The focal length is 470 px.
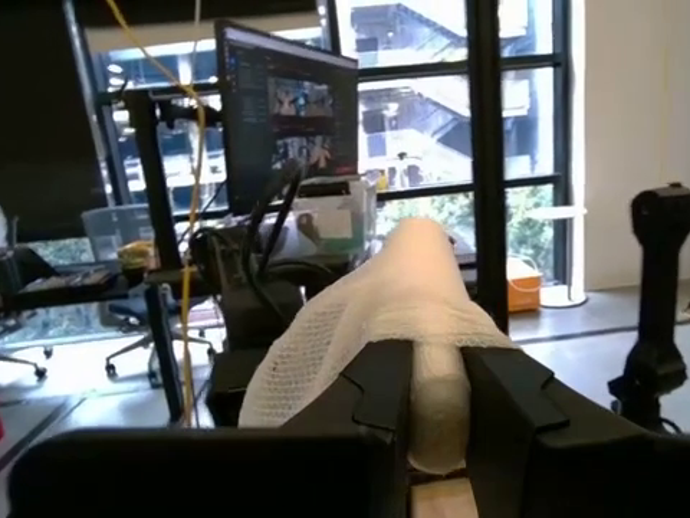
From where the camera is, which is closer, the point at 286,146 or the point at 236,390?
the point at 236,390

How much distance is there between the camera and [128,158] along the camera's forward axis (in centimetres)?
318.0

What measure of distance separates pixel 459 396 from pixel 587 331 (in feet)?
10.054

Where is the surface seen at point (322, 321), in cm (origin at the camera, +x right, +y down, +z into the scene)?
(-0.5, 1.6, 11.9)

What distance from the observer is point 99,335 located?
3.292 metres

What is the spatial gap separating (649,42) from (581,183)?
931mm

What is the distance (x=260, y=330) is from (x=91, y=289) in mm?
1786

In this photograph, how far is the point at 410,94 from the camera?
3.204 meters

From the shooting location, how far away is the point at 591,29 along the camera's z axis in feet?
9.103

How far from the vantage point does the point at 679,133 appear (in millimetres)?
2854

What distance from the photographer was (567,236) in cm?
324.9

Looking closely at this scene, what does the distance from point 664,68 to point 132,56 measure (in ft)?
11.131

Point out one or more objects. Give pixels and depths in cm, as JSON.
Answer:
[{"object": "bandage", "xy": [439, 410], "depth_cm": 7.9}]

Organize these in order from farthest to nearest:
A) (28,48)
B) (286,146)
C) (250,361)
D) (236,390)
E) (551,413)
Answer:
(28,48) → (286,146) → (250,361) → (236,390) → (551,413)

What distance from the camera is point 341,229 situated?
101.0 cm

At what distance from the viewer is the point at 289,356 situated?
12.1cm

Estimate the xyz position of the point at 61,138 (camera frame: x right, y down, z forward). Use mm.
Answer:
(-1796, -762, 3071)

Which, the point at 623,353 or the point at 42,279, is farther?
the point at 623,353
